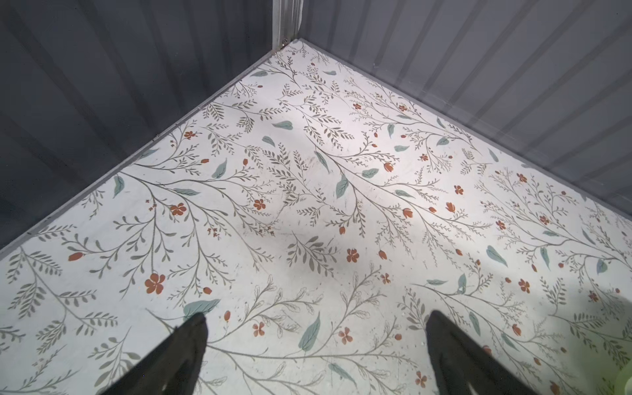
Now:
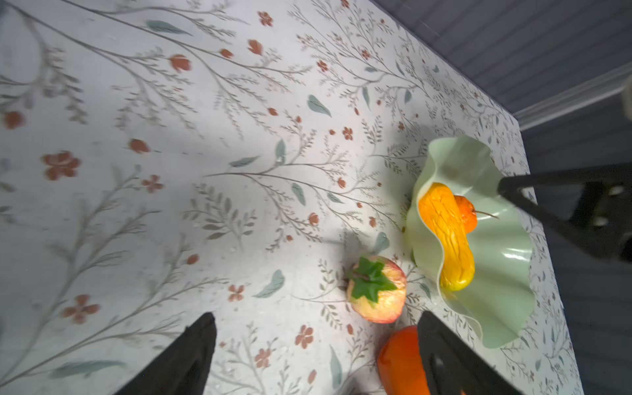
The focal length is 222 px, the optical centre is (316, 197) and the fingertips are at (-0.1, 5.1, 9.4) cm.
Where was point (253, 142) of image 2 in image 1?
[443, 270]
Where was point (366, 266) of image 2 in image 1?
out of view
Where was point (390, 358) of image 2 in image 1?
out of view
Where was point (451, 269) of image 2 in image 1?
out of view
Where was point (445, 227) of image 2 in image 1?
out of view
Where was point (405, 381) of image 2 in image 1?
out of view
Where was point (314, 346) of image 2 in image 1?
out of view
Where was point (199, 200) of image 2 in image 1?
[407, 299]
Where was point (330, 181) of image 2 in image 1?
[505, 324]
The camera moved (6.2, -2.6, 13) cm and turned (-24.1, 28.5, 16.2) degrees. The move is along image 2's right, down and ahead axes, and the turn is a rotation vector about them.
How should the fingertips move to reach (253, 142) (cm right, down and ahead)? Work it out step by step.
In image 1: (443, 270)
Lens distortion: small
Corrected for the turn = (443, 270) rotated by (24.1, -28.5, -16.2) degrees = (320, 152)
Parallax in x = 320 - 253 = 67 px
Pixels from centre = 320 - 316 = 4 px
Depth = (focal length * move right - pixels from centre * move ahead) / parallax = (222 * 6.2 - 4 * 13) / 67 = (1376.4 - 52) / 67 = 1324.4 / 67 = 19.8 cm
Right of the camera ~ -5.6 cm
Down from the camera ~ -4.6 cm
Offset = (right, down, depth) - fingertips = (-5.6, -4.6, 19.8) - (-0.1, 5.1, 9.4) = (-5.5, -9.7, 10.4) cm
Would closing now pinch that exact spot? no
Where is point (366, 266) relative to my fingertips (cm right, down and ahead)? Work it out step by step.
In image 1: out of view, so can't triangulate
Estimated depth ~ 19.1 cm
Right of the camera ~ 4.4 cm
Down from the camera ~ 5.6 cm
Offset = (right, down, depth) - fingertips = (4.4, 5.6, 19.1) - (-0.1, 5.1, 9.4) = (4.5, 0.5, 9.7) cm
Would closing now pinch that exact spot? no
